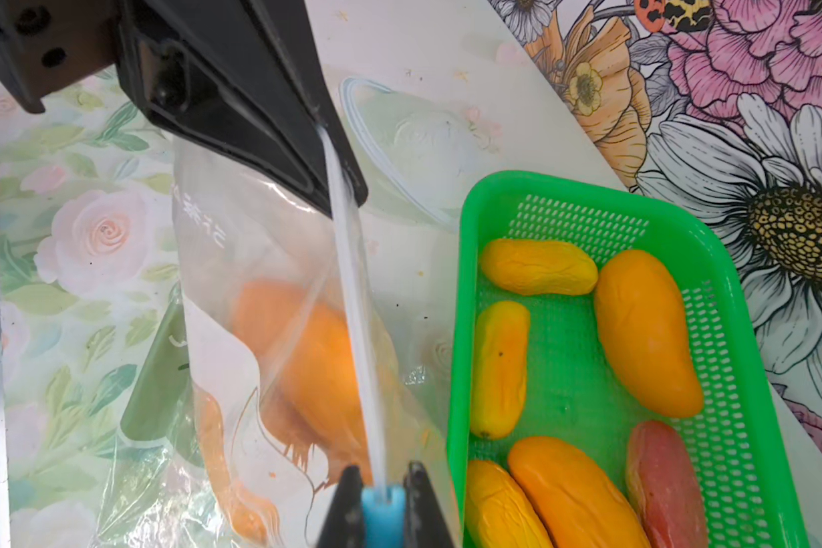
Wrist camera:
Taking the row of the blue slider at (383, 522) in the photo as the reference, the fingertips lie above it.
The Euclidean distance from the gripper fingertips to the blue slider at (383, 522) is 0.014 metres.
